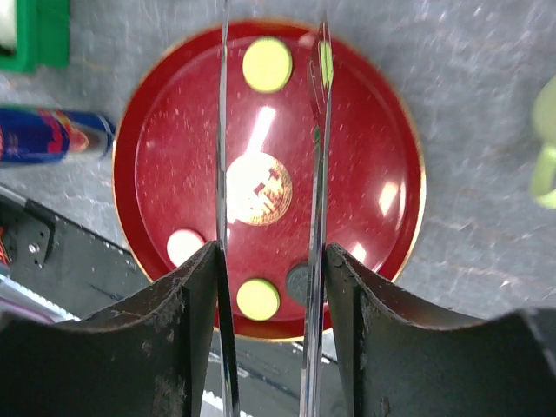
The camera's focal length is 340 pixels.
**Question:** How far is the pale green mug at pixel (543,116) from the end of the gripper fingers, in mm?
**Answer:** Distance is 243 millimetres.

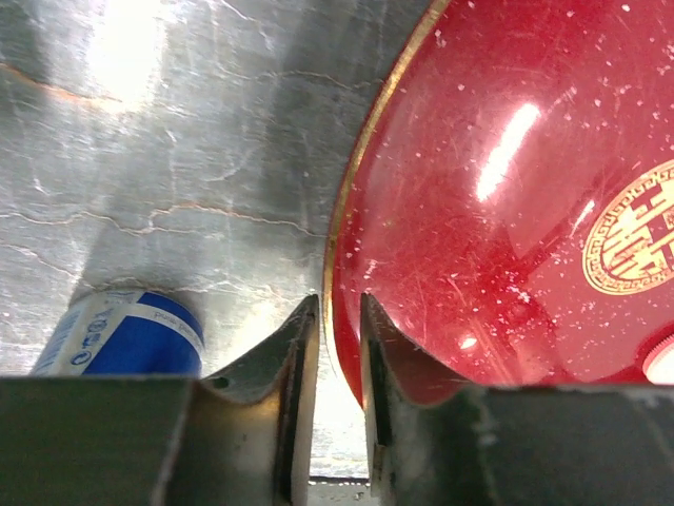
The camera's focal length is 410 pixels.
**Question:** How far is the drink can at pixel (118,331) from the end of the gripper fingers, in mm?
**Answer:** Distance is 75 millimetres.

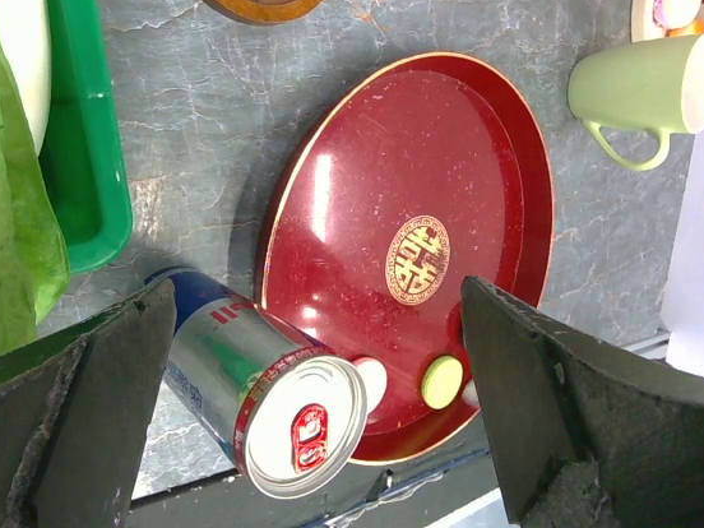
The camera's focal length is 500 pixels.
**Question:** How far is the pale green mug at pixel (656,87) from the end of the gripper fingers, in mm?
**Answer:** Distance is 403 millimetres.

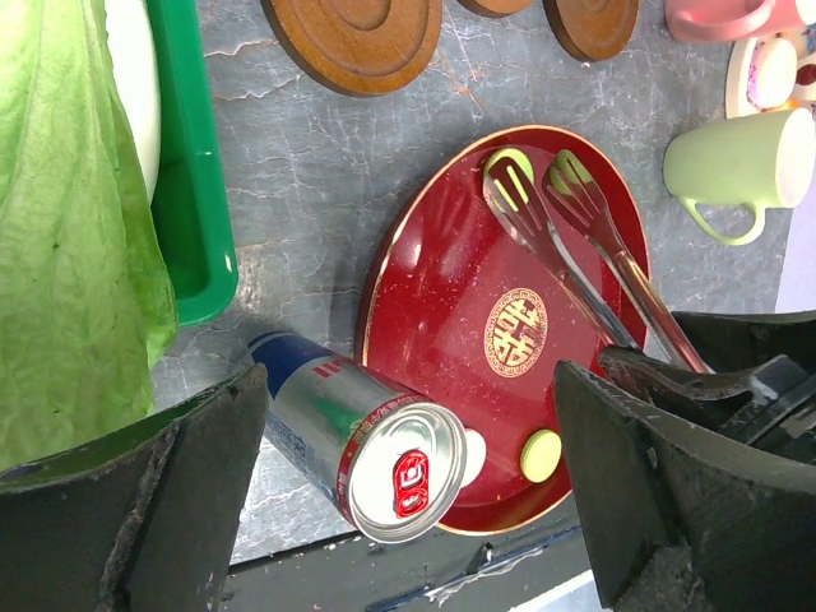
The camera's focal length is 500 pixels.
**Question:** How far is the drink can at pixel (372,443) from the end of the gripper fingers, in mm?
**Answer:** Distance is 31 millimetres.

